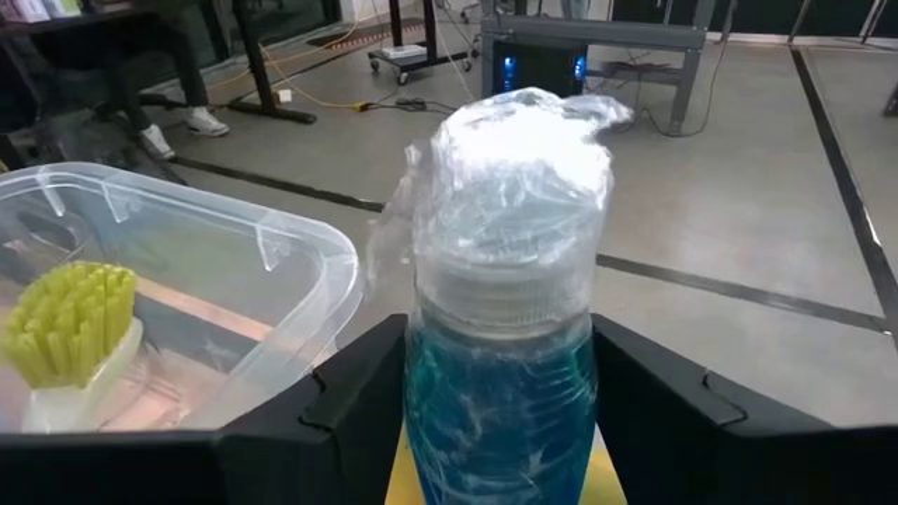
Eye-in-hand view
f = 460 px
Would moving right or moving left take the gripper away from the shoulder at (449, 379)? right
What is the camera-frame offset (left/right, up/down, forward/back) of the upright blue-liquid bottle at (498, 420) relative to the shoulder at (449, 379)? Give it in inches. right 0.4, down 0.3, forward 0.0
